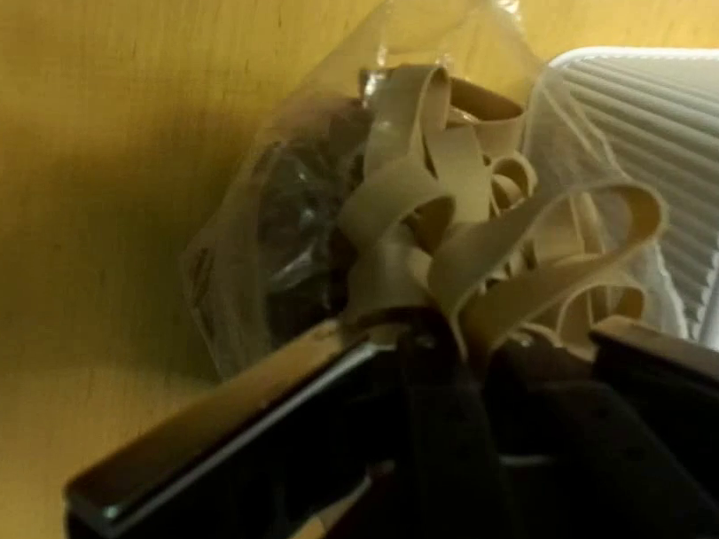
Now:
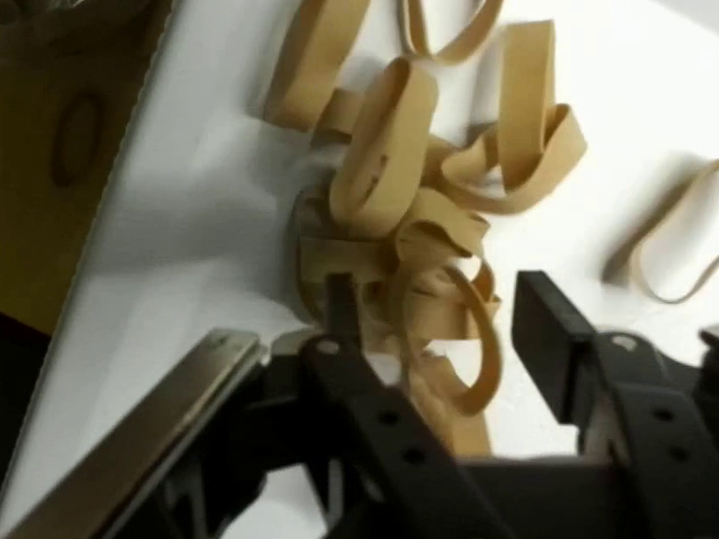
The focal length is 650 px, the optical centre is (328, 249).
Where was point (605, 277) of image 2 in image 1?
out of view
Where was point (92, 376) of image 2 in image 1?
out of view
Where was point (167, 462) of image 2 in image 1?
on the gripper
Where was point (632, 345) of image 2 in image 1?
on the gripper
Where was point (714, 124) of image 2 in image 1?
out of view
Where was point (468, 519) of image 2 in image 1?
on the gripper
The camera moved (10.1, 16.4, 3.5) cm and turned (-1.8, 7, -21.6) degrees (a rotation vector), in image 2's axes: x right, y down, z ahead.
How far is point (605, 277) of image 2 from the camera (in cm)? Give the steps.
Same point in image 1: out of view, so can't triangulate
Estimated depth ~ 23.4 cm
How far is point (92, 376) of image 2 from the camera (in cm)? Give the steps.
Same point in image 1: out of view, so can't triangulate
Estimated depth ~ 24.5 cm
